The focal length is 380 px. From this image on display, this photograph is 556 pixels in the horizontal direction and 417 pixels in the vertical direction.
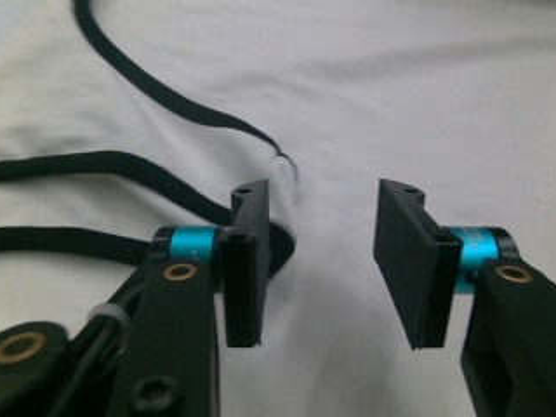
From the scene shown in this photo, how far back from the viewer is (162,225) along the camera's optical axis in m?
0.14

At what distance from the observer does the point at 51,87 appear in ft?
0.60

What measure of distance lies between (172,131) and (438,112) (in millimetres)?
128

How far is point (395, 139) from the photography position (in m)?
0.17

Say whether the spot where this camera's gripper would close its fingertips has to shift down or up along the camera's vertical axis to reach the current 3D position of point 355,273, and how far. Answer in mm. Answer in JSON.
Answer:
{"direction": "down", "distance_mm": 20}

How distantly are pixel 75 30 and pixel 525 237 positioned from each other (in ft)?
0.82

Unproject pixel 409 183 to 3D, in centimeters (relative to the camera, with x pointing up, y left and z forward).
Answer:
(1.1, -5.5, 15.5)

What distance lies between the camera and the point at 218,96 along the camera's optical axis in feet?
0.60

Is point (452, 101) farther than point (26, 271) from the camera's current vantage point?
Yes

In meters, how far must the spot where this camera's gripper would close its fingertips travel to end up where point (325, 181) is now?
0.04

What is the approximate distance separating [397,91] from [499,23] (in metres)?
0.12

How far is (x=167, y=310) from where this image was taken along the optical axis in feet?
0.20

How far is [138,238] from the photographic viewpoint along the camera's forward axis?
135 millimetres

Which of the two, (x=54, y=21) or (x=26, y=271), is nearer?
(x=26, y=271)

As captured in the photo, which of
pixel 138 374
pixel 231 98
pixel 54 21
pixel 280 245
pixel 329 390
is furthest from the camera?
pixel 54 21

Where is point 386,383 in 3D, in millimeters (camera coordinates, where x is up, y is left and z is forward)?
(-51, -32, 109)

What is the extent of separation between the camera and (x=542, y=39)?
9.33 inches

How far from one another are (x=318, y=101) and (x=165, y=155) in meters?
0.08

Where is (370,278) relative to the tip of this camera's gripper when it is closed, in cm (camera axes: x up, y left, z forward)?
(-2.2, -1.8, 1.7)

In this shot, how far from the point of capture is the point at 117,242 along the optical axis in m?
0.13

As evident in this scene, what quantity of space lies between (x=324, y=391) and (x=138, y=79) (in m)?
0.16

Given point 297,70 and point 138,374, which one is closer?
point 138,374

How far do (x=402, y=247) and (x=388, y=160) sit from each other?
83 millimetres

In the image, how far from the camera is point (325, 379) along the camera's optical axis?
0.358 feet

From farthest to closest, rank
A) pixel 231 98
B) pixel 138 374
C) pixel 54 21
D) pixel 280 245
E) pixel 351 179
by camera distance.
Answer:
pixel 54 21 > pixel 231 98 > pixel 351 179 > pixel 280 245 > pixel 138 374

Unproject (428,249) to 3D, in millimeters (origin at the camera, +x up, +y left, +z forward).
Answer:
(-8, -30, 74)

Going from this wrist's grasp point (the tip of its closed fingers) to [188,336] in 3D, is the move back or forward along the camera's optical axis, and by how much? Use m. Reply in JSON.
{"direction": "back", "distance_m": 0.055}
